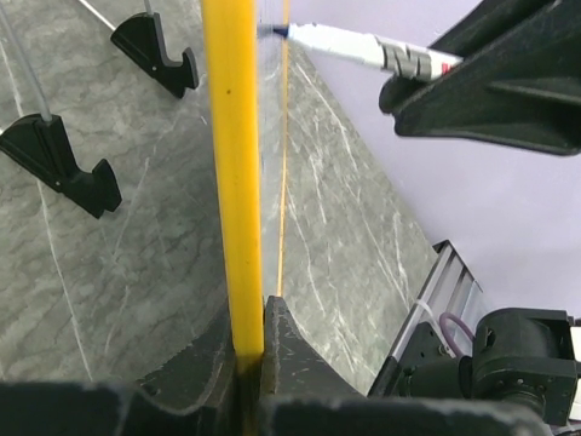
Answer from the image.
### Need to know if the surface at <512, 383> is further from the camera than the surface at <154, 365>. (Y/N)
Y

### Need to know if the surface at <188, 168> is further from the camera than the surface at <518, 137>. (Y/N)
Y

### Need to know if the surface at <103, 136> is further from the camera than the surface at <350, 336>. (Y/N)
N

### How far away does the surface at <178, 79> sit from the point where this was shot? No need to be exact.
39 centimetres

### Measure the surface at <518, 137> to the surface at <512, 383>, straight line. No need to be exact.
23 centimetres

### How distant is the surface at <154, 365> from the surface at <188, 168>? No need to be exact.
16 centimetres

